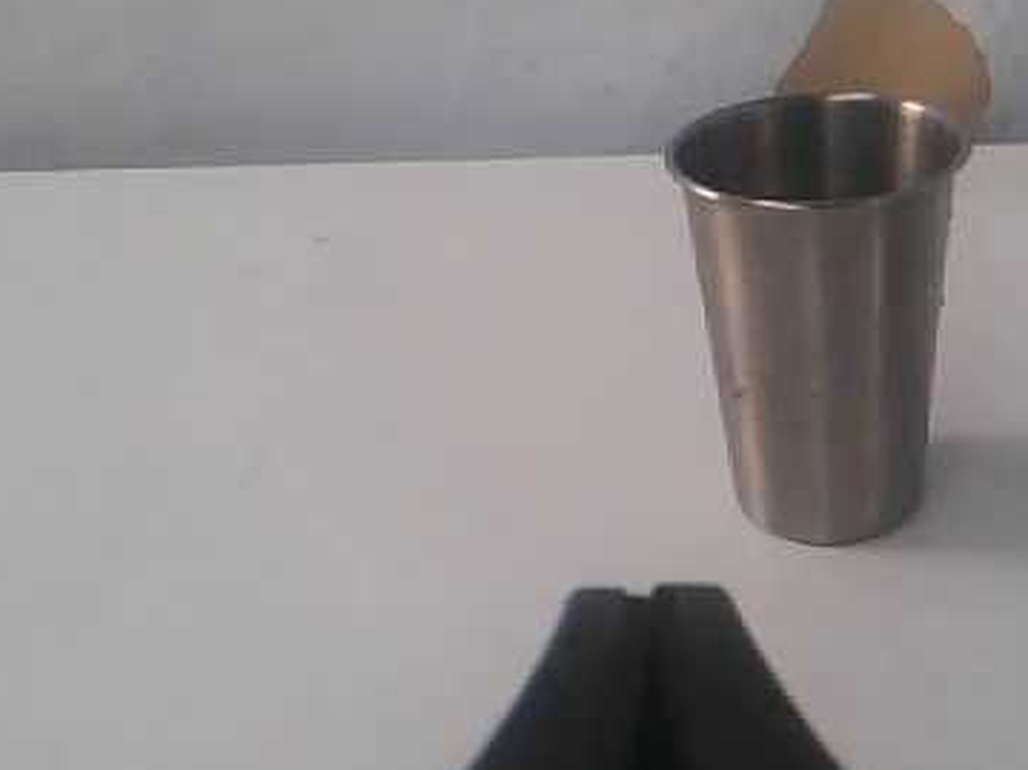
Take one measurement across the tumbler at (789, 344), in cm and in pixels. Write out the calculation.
True size ~ 13.3 cm
Opposite edges: (765, 527), (824, 95)
Size in pixels = sqrt((824 - 765)**2 + (527 - 95)**2) = 436 px
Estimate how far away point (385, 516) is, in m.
0.464
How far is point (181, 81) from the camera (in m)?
0.796
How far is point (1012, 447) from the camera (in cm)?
46.9
